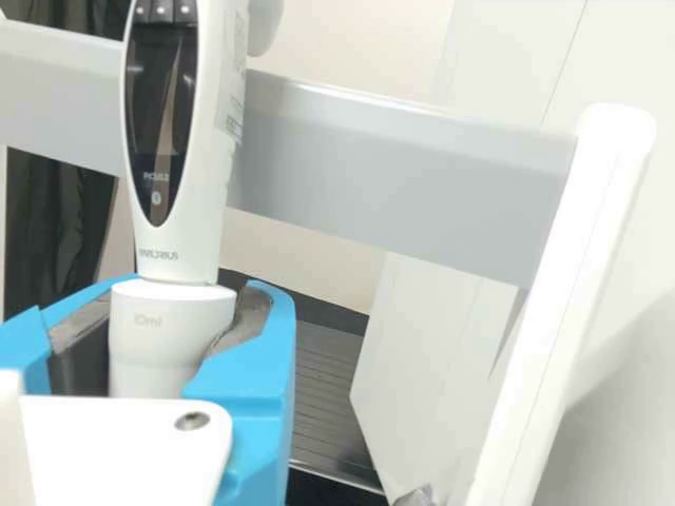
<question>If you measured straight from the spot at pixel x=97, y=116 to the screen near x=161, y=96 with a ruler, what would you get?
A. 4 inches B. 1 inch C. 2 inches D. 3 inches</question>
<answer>A.</answer>
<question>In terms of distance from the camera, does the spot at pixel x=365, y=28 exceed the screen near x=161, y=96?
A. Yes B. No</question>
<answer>A.</answer>
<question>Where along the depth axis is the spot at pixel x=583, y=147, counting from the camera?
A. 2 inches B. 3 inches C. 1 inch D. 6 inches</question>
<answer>D.</answer>
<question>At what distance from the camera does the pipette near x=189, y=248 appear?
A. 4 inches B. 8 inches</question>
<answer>A.</answer>
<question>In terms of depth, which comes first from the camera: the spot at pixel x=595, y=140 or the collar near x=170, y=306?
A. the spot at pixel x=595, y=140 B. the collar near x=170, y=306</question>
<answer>B.</answer>
